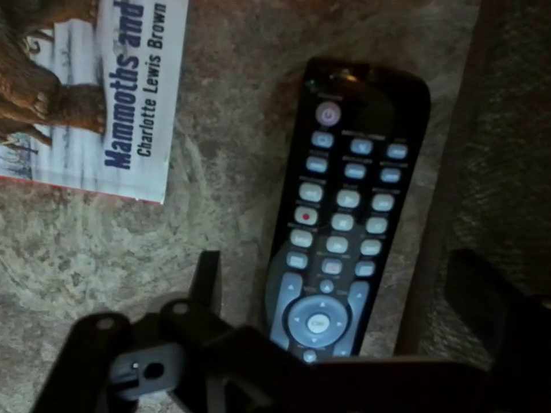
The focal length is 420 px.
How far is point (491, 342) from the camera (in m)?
0.13
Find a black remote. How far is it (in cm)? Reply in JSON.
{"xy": [365, 101], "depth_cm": 15.1}
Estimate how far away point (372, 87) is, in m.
0.15
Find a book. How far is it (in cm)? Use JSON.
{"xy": [123, 55], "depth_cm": 16.1}
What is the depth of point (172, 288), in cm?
20.3
